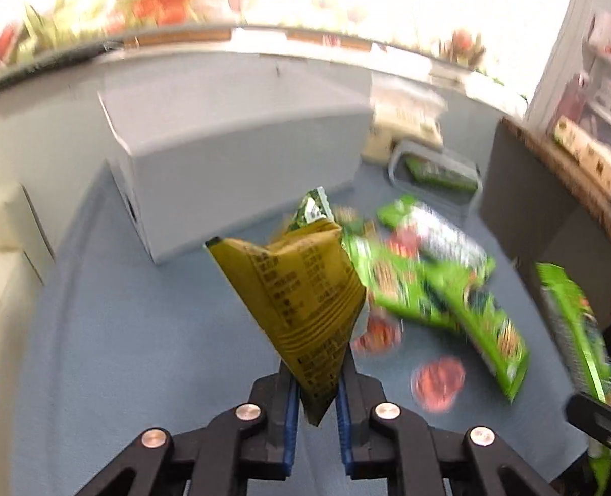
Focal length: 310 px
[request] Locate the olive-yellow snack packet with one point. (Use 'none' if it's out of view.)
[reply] (x=301, y=295)
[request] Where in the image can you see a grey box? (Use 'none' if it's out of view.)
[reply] (x=232, y=159)
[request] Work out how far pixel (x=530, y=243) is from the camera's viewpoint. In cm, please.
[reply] 105.8
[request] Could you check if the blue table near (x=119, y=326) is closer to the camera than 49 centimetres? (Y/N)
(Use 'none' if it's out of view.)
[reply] Y.
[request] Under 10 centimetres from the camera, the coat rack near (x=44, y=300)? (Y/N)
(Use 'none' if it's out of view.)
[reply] none
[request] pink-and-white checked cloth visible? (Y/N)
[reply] N.
